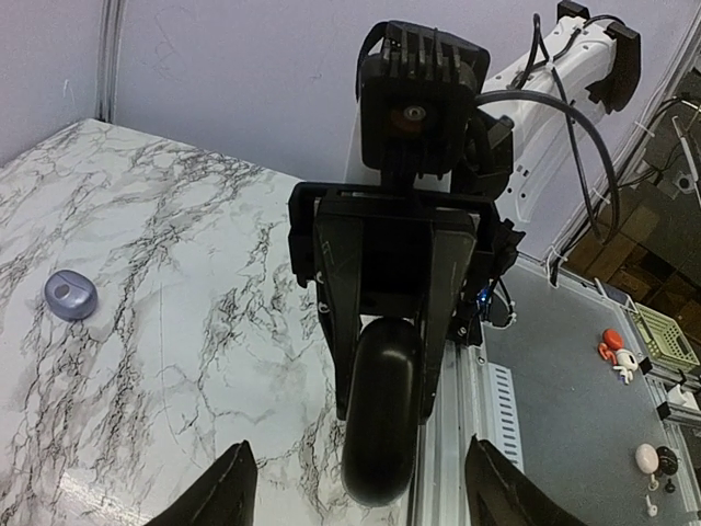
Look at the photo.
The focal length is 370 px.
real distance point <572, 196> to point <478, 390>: 454 millimeters.
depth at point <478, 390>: 415 millimeters.
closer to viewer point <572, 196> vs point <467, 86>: Point <467, 86>.
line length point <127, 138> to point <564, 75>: 688 millimeters.
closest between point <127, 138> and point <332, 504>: Point <332, 504>.
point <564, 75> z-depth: 261 millimeters.
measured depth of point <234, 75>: 585 millimeters.
